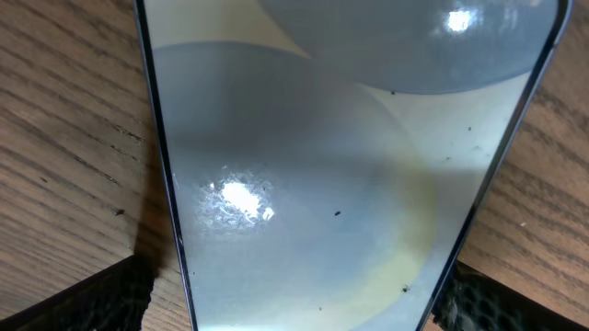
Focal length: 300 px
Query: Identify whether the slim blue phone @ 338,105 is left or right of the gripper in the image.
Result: right
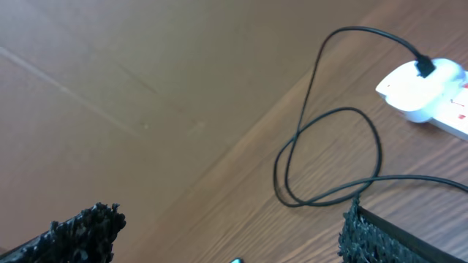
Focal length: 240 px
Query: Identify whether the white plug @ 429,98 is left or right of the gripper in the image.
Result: right
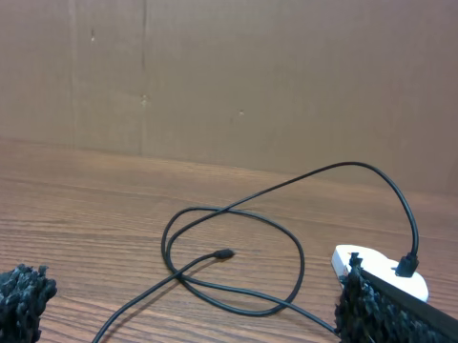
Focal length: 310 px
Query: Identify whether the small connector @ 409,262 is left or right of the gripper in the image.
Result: right
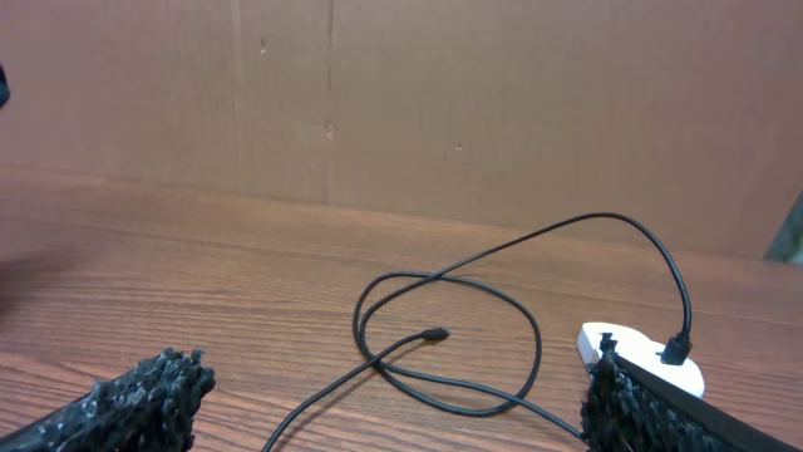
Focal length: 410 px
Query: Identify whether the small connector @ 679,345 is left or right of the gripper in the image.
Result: right
